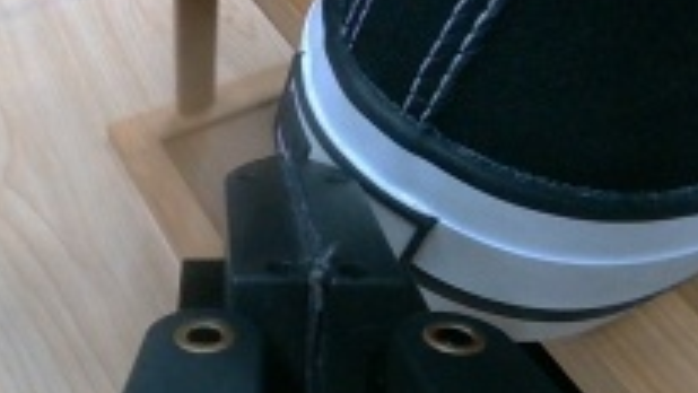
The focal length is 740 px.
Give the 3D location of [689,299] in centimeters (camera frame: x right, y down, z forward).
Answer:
(5.6, 1.7, 13.6)

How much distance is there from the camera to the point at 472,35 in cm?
11.6

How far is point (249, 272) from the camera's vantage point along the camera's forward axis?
0.083 m

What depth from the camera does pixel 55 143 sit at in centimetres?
35.3

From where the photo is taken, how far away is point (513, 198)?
12.3 centimetres

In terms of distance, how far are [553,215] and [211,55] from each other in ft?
0.818

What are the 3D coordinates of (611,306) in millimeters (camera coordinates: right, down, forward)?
(43, 18, 132)

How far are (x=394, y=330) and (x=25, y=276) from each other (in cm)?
27.5

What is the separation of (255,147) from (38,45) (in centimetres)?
14.2

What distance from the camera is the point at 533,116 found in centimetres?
11.7

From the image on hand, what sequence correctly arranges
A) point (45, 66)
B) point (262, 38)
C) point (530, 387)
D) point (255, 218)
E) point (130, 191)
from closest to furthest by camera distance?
point (530, 387) → point (255, 218) → point (130, 191) → point (45, 66) → point (262, 38)

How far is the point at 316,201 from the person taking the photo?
105 millimetres

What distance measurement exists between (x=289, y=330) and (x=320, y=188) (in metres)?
0.033

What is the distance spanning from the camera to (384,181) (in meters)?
0.113

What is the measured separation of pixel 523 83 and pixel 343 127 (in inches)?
1.06

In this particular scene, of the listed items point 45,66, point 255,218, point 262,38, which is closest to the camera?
point 255,218

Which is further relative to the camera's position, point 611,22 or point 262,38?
point 262,38

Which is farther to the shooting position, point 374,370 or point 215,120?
point 215,120

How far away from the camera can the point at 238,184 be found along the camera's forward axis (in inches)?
4.61

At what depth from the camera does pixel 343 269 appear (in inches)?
3.35

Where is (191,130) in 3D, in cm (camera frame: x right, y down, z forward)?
(-8.0, -3.3, 36.4)

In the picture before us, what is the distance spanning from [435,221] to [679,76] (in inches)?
1.48

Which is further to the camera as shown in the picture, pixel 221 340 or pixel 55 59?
pixel 55 59
